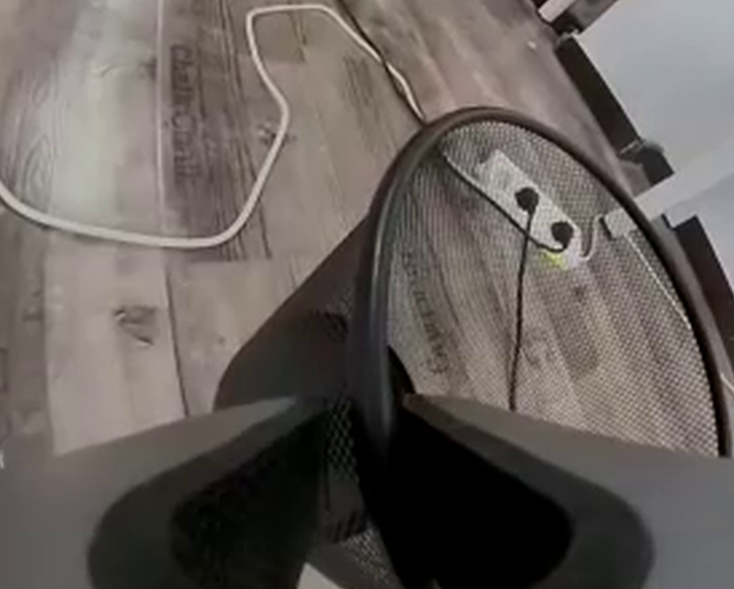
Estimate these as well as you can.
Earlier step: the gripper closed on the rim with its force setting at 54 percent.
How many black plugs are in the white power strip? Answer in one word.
Two
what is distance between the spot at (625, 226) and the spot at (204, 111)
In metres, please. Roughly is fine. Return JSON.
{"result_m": 0.85}
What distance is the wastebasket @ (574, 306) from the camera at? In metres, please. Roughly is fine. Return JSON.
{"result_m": 0.65}
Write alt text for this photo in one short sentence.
A two-fingered gripper holds the rim of a dark mesh basket above a wood-look floor with cables on it.
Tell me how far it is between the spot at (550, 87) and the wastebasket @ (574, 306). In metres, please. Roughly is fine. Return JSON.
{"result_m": 0.71}
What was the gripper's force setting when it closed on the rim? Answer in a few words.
54 percent
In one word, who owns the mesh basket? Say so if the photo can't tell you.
Unknown
